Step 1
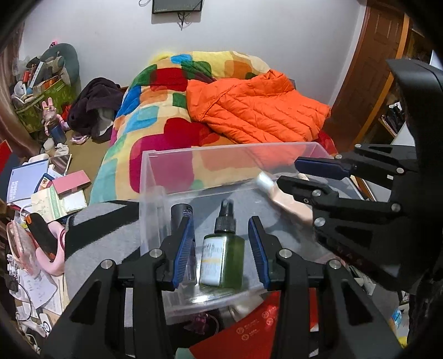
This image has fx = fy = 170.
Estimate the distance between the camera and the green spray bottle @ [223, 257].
12.6 cm

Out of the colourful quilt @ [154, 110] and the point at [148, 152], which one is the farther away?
the colourful quilt @ [154, 110]

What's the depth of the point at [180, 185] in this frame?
22.5 cm

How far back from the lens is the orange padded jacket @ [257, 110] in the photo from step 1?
47.5 cm

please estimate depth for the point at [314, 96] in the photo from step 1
186.3 cm

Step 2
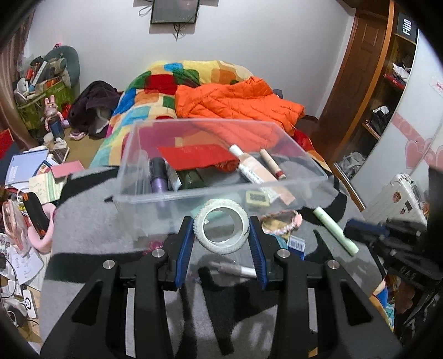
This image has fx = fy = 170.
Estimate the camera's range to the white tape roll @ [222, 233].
18.7 cm

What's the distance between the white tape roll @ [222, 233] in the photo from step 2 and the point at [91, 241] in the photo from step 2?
16.4 cm

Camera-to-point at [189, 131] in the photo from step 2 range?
27.2 cm

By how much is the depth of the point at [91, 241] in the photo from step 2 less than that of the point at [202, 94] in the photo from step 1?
37.1 cm

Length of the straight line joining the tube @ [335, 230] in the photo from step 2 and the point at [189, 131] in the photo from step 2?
29.2 cm

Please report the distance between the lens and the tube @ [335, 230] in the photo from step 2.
21.9 cm

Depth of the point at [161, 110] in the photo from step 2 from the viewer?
58.9 cm

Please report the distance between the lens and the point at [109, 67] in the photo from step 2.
110.5 cm

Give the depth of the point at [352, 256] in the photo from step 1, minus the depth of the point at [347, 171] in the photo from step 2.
-120.5 cm

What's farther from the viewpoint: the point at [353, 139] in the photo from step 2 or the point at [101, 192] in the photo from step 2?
the point at [353, 139] in the photo from step 2

